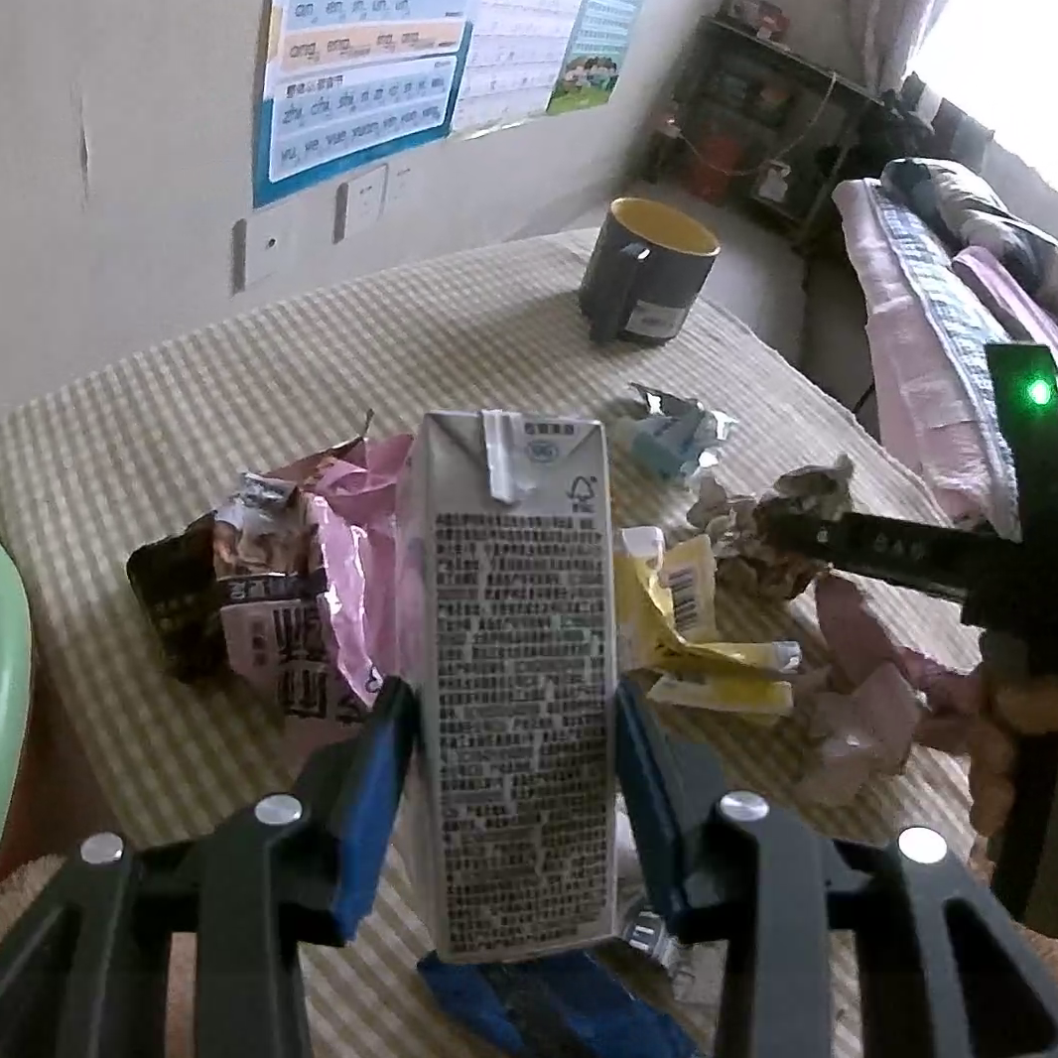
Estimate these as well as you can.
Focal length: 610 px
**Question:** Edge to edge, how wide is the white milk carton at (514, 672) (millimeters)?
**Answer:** 38 millimeters.

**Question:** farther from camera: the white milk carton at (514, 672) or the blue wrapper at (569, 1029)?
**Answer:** The blue wrapper.

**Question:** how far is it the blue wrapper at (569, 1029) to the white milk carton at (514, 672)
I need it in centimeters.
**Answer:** 13.6 centimeters.

